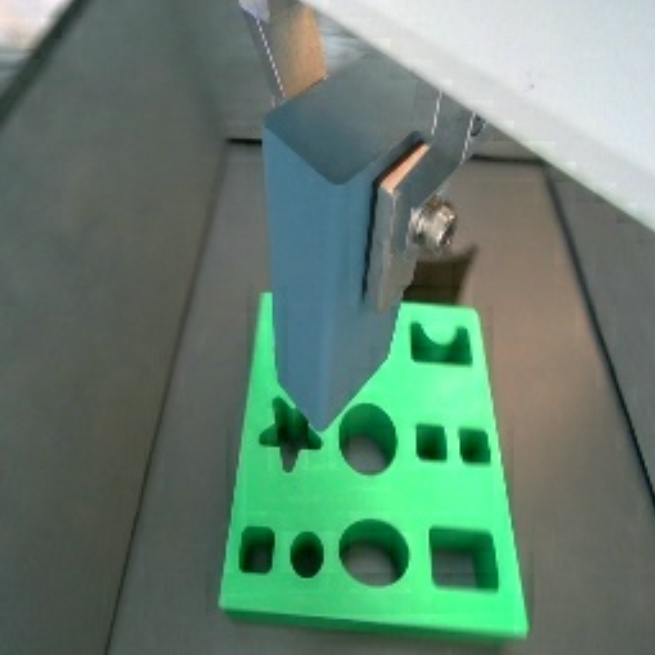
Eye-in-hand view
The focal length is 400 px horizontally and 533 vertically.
**Question:** How far does the camera sit from point x=481, y=193?
**Answer:** 594 mm

**Question:** How far does the camera sit from point x=170, y=150?
**Answer:** 516 mm

**Question:** Point x=168, y=237 and point x=250, y=610: which is further from the camera?
**Answer:** point x=168, y=237

**Question:** Point x=322, y=558 is less than 100 mm from camera, true? Write 1 for yes and 0 for no.
**Answer:** 0

**Question:** What is the distance between the camera and point x=592, y=422?
**Answer:** 430 mm

**Question:** how far is it point x=481, y=193 to point x=250, y=610
**Answer:** 513 mm

**Question:** Estimate the real-world distance between point x=592, y=422 and point x=52, y=24.
**Answer:** 673 mm

**Question:** Check whether the distance from the camera to point x=52, y=24 is below 210 mm. Write 1 for yes and 0 for no.
**Answer:** 0

